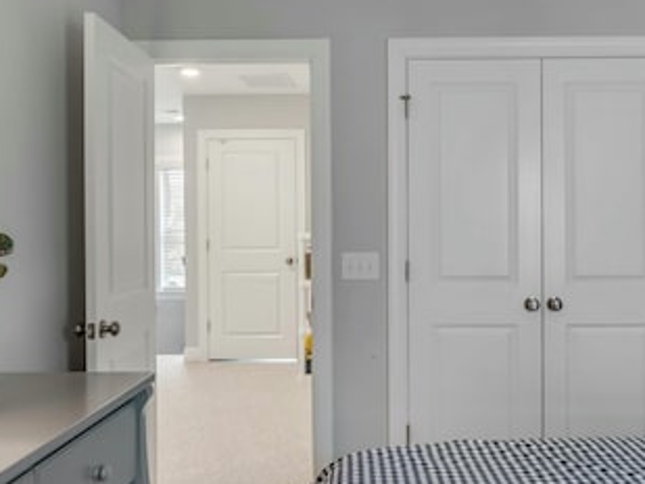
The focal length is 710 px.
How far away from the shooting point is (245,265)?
20.9ft

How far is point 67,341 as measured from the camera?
8.93 feet

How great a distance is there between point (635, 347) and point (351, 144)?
5.02 feet

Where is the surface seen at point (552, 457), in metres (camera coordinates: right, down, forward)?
(0.59, 0.55, 1.79)

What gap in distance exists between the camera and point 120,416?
5.92 feet

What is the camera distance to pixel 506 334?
3.09 metres

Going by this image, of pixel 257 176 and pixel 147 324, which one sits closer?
pixel 147 324

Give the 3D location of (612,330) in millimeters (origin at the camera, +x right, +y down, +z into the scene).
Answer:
(1276, 388, 3042)

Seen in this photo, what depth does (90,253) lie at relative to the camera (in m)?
2.51

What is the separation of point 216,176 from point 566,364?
401 cm

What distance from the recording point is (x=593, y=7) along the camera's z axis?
2992mm

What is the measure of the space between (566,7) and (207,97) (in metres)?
3.92

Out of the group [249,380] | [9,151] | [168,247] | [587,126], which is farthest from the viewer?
[168,247]

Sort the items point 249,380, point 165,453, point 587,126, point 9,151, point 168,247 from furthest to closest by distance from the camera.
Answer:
point 168,247, point 249,380, point 165,453, point 587,126, point 9,151

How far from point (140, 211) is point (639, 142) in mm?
2143

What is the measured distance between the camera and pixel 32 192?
2480mm

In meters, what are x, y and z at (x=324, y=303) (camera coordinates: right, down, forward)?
(0.02, 0.26, 3.13)

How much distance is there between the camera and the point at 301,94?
245 inches

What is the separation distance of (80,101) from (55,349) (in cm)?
93

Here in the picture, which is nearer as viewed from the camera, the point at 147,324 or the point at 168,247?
the point at 147,324

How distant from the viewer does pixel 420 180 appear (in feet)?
10.2

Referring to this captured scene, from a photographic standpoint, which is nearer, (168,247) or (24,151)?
(24,151)

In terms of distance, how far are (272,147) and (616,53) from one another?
12.3 ft
